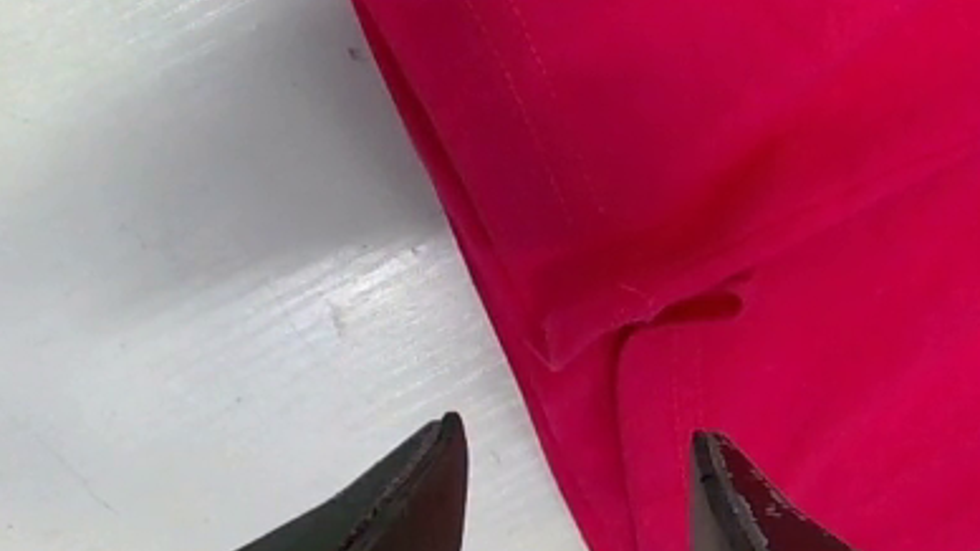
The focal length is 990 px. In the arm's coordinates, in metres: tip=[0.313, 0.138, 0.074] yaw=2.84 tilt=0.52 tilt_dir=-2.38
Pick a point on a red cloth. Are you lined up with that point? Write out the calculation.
Red cloth: at (925, 117)
Where the gripper would land: (513, 304)
Error right in the picture ≈ 0.090 m
Error up in the picture ≈ 0.032 m
Picture right, in the arm's axes = (cos(yaw), sin(yaw)) = (cos(2.84), sin(2.84)) = (-0.955, 0.297)
Picture up, in the arm's axes = (-sin(yaw), cos(yaw)) = (-0.297, -0.955)
Move = error right * picture right + error up * picture up = 0.090 * (-0.955, 0.297) + 0.032 * (-0.297, -0.955) = (-0.095, -0.004) m
Goal = tip + move = (0.313, 0.138) + (-0.095, -0.004) = (0.218, 0.134) m
Distance to move = sqrt((-0.095)^2 + (-0.004)^2) = 0.095 m
Lined up (within 0.02 m)? 0.095 >= 0.02, so no
